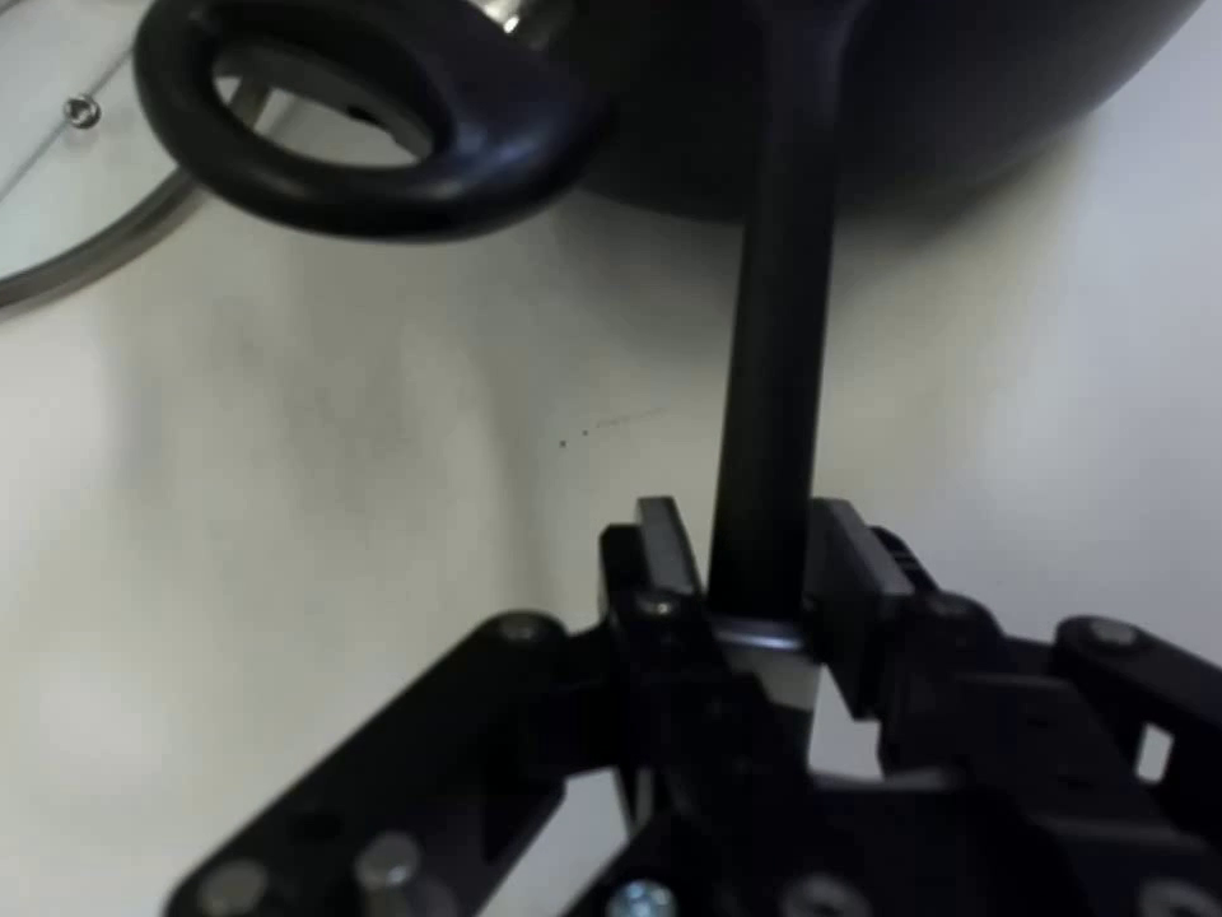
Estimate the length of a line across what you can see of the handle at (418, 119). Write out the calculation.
Actual size ≈ 7.8 cm
Edge pixels: (150, 119), (607, 119)
Size in the image = 607 - 150 = 457 px
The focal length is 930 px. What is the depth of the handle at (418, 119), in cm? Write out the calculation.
Distance = focal length × actual size / size in the image = 930 × 7.8 / 457 = 15.9 cm
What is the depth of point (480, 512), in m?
0.245
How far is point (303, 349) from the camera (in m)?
0.261
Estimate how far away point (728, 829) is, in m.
0.081
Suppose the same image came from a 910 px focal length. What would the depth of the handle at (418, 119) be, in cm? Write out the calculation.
Distance = focal length × actual size / size in the image = 910 × 7.8 / 457 = 15.5 cm
